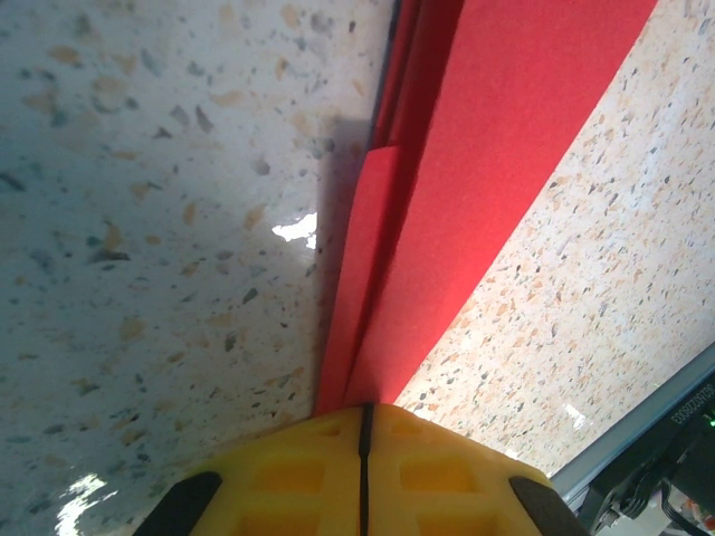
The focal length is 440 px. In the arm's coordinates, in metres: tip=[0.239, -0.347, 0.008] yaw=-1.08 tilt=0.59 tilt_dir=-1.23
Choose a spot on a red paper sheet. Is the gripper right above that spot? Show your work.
Red paper sheet: pixel (480, 133)
Where the gripper would land: (359, 422)
Offset right in the image ~ 0.019 m
Offset up in the image ~ 0.060 m
Image right, in the arm's axes = (cos(yaw), sin(yaw)) = (cos(-1.08), sin(-1.08)) = (0.471, -0.882)
Image up, in the arm's axes = (-sin(yaw), cos(yaw)) = (0.882, 0.471)
Move = offset right * image right + offset up * image up = 0.019 * (0.471, -0.882) + 0.060 * (0.882, 0.471) = (0.062, 0.012) m
New position = tip + move = (0.239, -0.347) + (0.062, 0.012) = (0.301, -0.335) m
Length of the move = sqrt(0.062**2 + 0.012**2) = 0.063 m
Lined up (within 0.02 m)? 0.063 >= 0.02, so no
